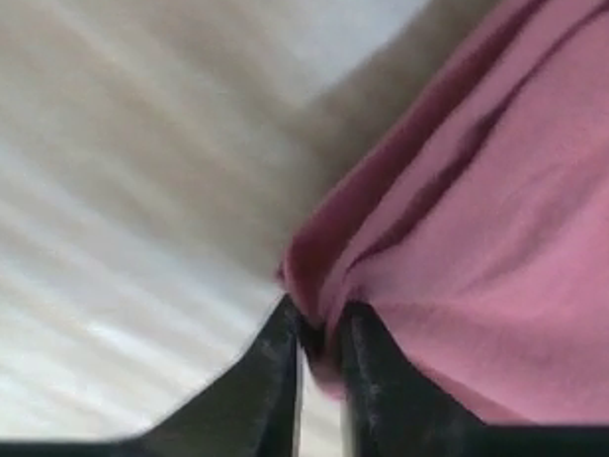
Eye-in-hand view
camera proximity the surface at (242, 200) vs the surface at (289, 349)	The surface at (289, 349)
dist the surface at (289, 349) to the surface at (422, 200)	4.3 centimeters
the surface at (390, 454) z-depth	7.7 centimeters
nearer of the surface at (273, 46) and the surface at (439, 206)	The surface at (273, 46)
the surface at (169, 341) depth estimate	16.2 centimeters
